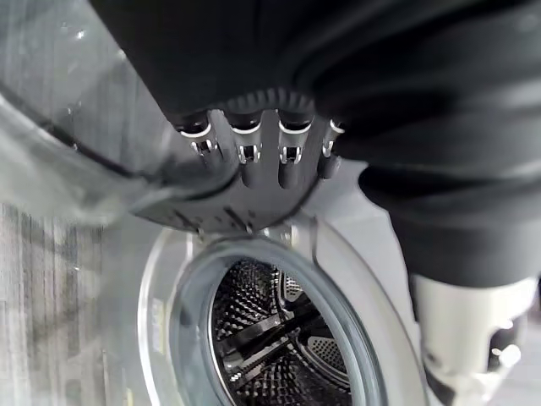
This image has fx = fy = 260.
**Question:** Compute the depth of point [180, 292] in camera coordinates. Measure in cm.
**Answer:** 40.5

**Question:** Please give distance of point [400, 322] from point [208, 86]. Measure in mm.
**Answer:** 229

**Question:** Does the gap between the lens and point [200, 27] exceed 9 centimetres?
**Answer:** no

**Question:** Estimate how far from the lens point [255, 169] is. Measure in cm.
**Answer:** 17.3

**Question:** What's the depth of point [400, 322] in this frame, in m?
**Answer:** 0.223

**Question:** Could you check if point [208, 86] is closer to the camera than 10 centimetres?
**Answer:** yes

